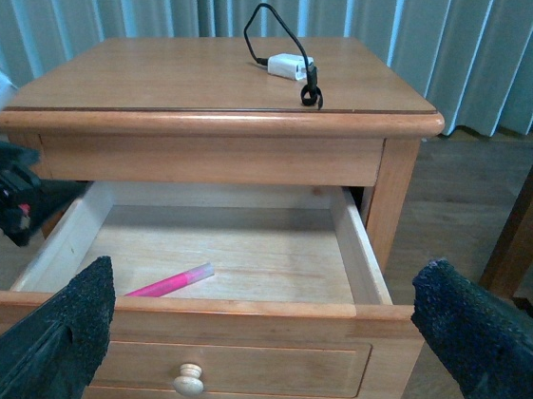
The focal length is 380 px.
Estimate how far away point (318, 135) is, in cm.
38.2
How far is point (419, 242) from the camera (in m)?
0.957
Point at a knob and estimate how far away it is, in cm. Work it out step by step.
Position in the image: (187, 384)
Endpoints: (175, 380), (199, 380)
Size in pixels = 199 − 175 = 24 px
Actual size ≈ 2.0 cm
Depth = focal length × actual size ÷ size in pixels = 380 × 2.0 ÷ 24 = 31.7 cm
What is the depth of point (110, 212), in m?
0.563
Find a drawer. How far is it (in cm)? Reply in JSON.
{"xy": [295, 324], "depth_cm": 28.4}
